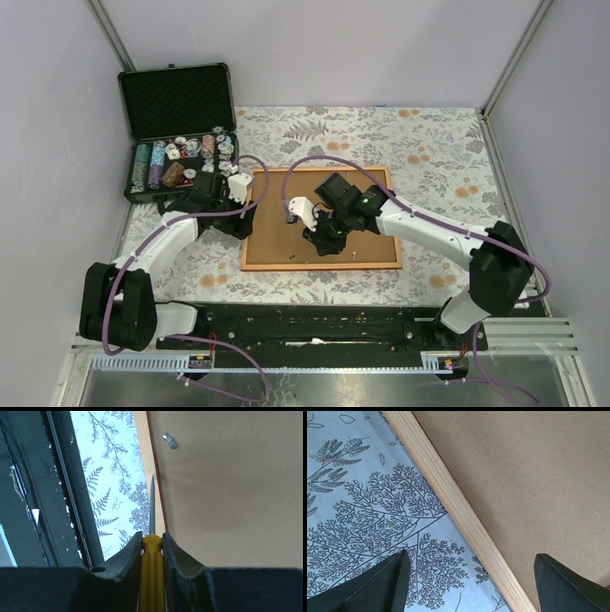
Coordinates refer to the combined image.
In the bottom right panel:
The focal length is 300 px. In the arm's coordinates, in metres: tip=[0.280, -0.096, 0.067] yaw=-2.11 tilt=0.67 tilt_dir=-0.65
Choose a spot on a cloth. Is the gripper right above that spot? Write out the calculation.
Cloth: pixel (470, 558)
Where the gripper would land: (466, 532)
Gap right in the image ≈ 0.003 m
Gap up in the image ≈ -0.021 m
Image right, in the arm's axes = (cos(yaw), sin(yaw)) = (cos(-2.11), sin(-2.11)) = (-0.513, -0.858)
Image up, in the arm's axes = (-sin(yaw), cos(yaw)) = (0.858, -0.513)
Move = gap right · image right + gap up · image up = 0.003 · (-0.513, -0.858) + (-0.021) · (0.858, -0.513) = (-0.020, 0.008) m
New position = tip + move = (0.280, -0.096) + (-0.020, 0.008) = (0.260, -0.088) m
Distance to move = √((-0.020)² + 0.008²) = 0.022 m
Lined up (within 0.02 m)? 0.022 ≥ 0.02, so no
